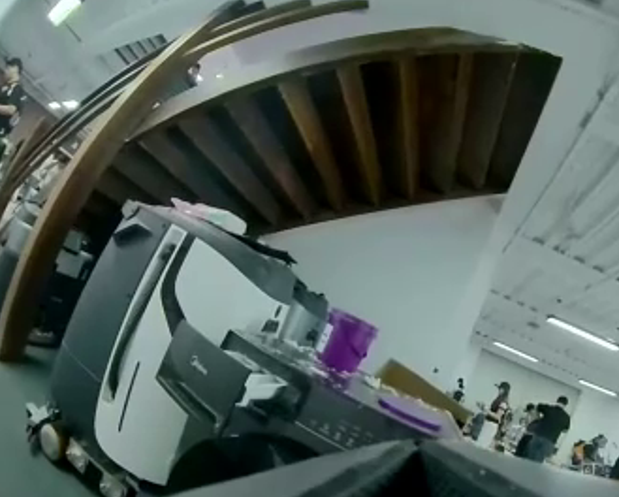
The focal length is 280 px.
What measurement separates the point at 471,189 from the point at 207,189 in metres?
1.925

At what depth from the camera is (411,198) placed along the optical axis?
2.116 m

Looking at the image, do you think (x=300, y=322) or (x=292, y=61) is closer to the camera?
(x=292, y=61)

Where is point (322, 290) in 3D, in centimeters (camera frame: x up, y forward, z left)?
(-30.9, 212.0, -9.0)

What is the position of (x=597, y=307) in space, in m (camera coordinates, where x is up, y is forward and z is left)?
(-0.594, 2.216, -3.424)

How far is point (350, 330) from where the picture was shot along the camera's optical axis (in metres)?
0.784

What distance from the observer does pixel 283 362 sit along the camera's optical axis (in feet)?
1.932

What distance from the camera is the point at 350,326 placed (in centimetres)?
78.7

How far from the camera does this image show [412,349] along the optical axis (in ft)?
5.700

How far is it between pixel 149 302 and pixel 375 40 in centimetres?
136.0

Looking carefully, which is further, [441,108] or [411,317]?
[411,317]

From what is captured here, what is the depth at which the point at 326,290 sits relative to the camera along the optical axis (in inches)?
83.07

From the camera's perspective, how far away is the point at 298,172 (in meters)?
2.043

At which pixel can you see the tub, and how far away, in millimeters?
(349,337), 780 millimeters

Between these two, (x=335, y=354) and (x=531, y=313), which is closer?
(x=335, y=354)

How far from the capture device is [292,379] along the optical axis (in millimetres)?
562

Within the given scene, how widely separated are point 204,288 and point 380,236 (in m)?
1.508

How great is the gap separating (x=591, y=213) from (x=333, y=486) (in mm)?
2622
